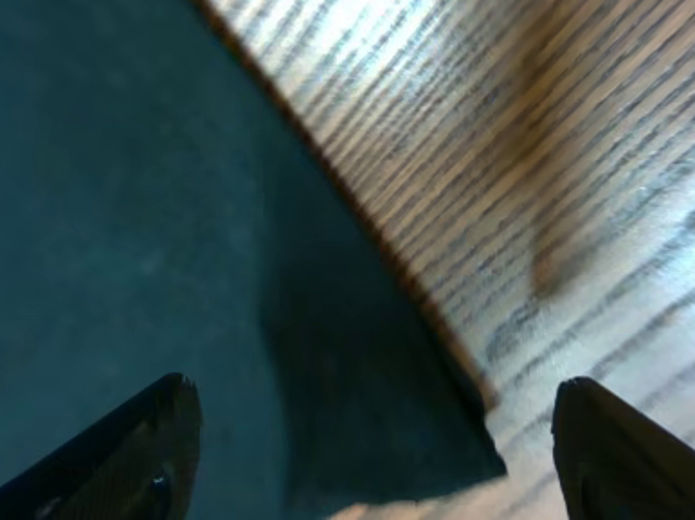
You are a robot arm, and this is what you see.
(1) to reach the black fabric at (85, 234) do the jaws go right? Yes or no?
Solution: No
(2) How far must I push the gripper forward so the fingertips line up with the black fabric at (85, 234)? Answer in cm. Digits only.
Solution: 3.7
